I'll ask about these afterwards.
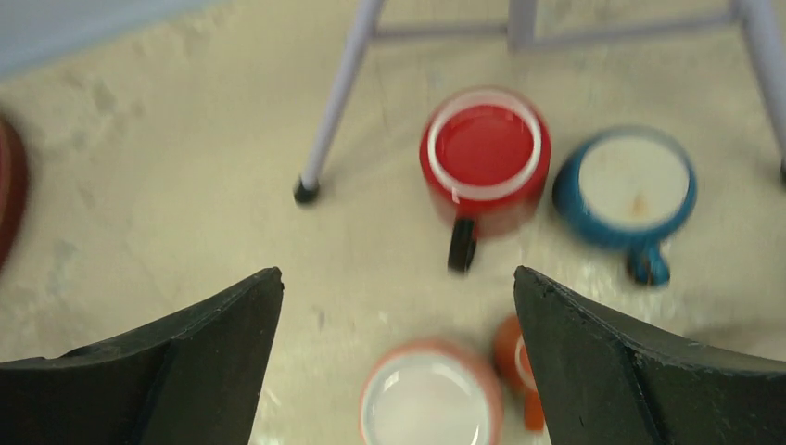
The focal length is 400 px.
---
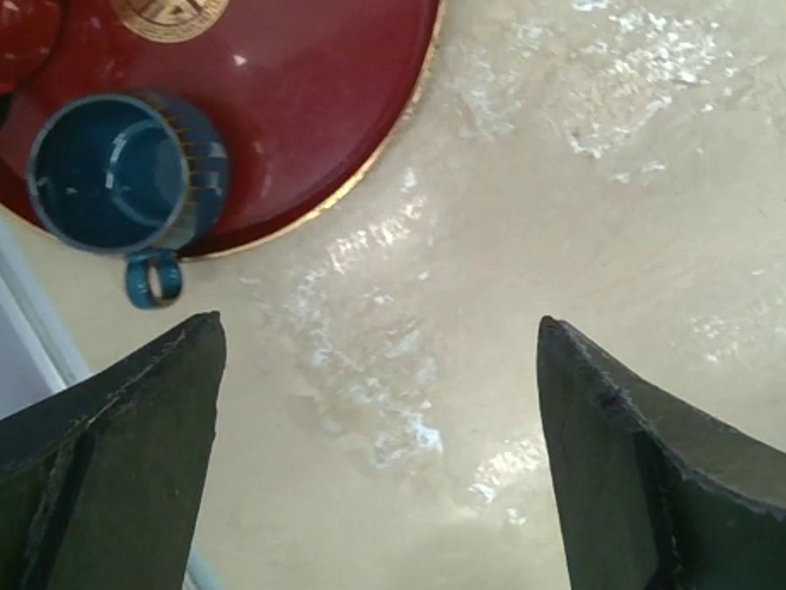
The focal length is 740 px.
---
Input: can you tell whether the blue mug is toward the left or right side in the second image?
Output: left
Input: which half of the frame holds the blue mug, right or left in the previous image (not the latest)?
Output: right
